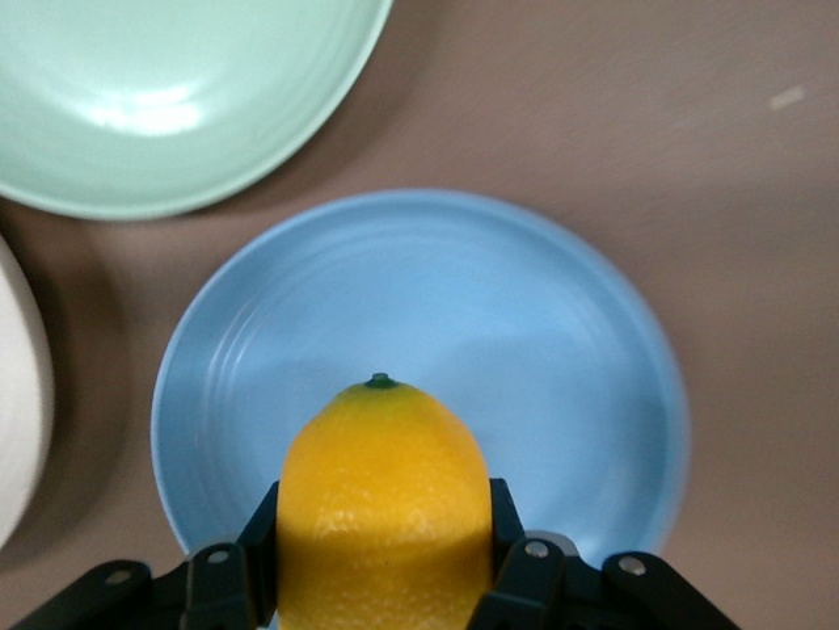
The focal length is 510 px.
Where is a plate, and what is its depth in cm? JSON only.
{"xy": [452, 292], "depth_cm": 18.6}
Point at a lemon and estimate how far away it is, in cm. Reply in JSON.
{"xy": [386, 505], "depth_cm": 11.1}
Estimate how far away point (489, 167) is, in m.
0.186
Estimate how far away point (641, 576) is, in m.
0.101
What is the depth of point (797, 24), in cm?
17.2
